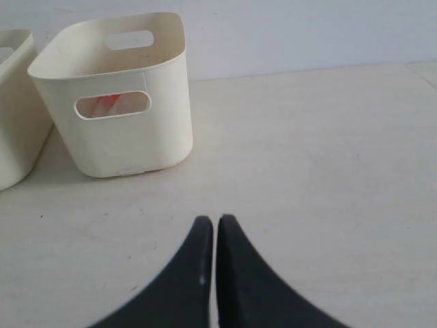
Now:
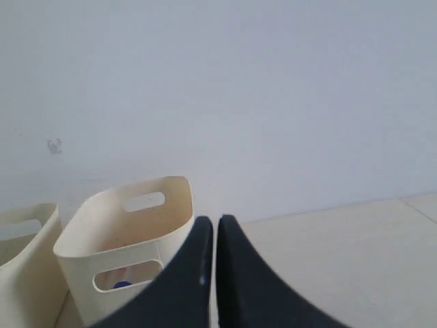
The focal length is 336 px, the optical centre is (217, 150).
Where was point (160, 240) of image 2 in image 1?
[149, 70]
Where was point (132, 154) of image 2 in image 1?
out of view
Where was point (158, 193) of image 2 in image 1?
[147, 31]
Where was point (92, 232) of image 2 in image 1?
[73, 65]
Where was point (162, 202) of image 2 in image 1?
[151, 43]
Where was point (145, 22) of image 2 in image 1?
out of view
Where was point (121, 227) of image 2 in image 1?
[105, 65]
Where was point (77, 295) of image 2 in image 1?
[59, 121]
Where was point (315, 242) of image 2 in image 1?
[309, 101]
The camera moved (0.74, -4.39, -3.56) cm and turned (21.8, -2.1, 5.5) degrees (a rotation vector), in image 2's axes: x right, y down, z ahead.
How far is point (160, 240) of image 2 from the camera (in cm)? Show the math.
Same point in image 1: (149, 70)
Lens distortion: small
Without the rotation = (149, 70) rotated by (-21.8, 2.1, -5.5) degrees = (162, 206)
Parallax in y = 206 - 240 = -34 px
Pixels from centre = 206 - 150 = 56 px
Depth = (focal length * move down - pixels from centre * move ahead) / parallax = (336 * (-4.39) - 56 * (-3.56)) / (-34) = (-1475.04 - (-199.36)) / (-34) = -1275.68 / (-34) = 37.5 cm
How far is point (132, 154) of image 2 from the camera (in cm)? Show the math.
Same point in image 1: out of view, so can't triangulate
Depth by eye ≈ 65.8 cm
